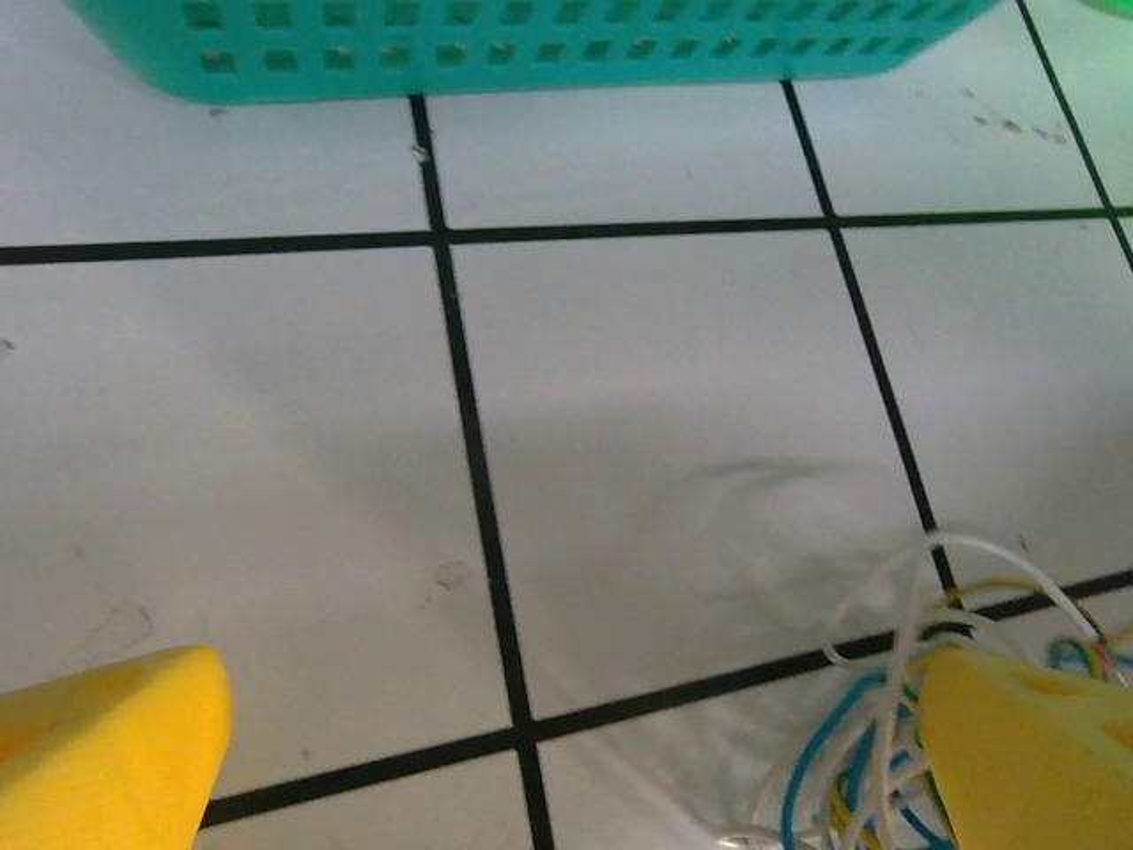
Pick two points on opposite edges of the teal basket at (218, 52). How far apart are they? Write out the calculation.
True size ~ 18.3 cm
Edge pixels: (114, 51), (919, 51)
Apparent size = 919 - 114 = 805 px
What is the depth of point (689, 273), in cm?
16.2
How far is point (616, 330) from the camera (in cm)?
15.3
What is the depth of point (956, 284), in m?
0.18
